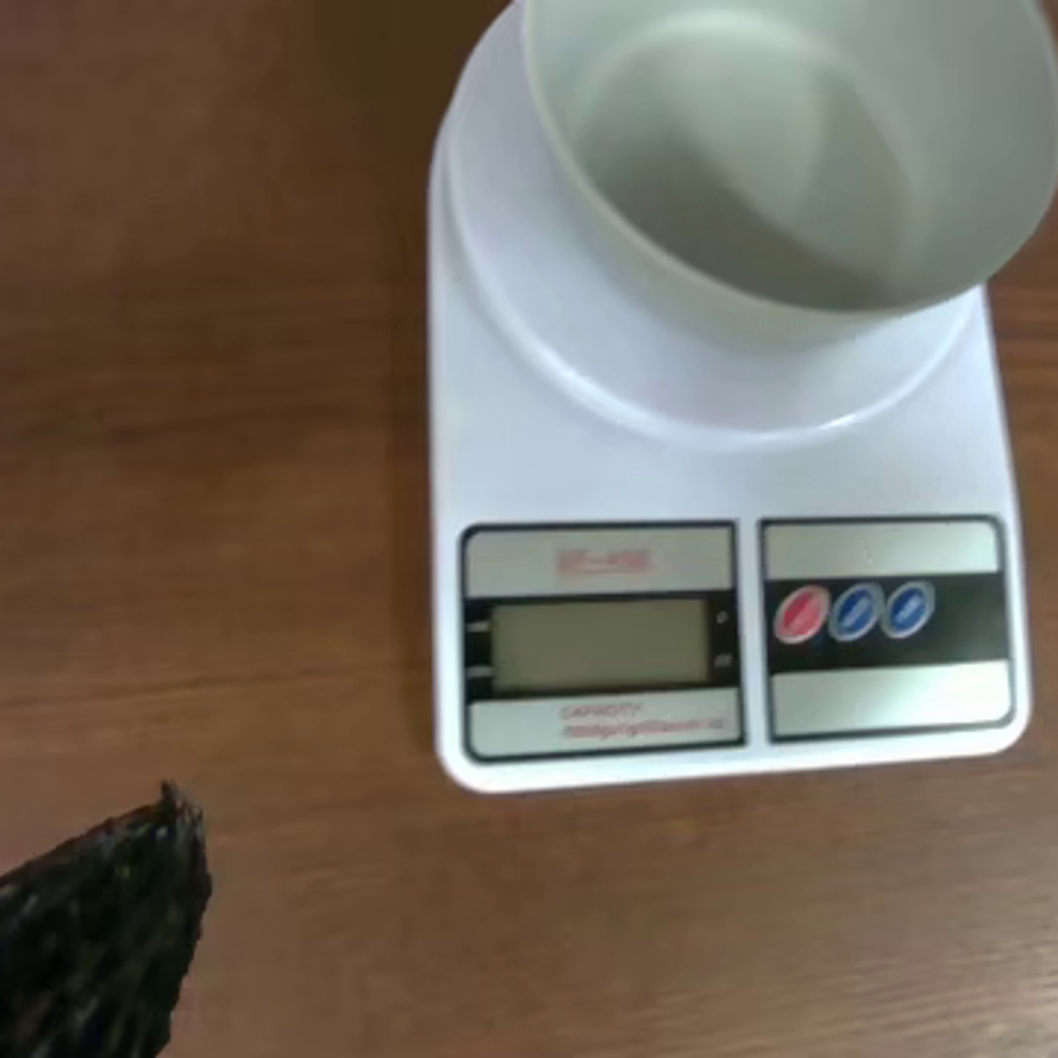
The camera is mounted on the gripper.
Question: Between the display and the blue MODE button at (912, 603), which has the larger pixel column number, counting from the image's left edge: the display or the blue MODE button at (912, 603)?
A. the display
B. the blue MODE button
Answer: B

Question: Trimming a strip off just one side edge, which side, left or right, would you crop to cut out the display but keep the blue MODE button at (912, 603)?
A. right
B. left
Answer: B

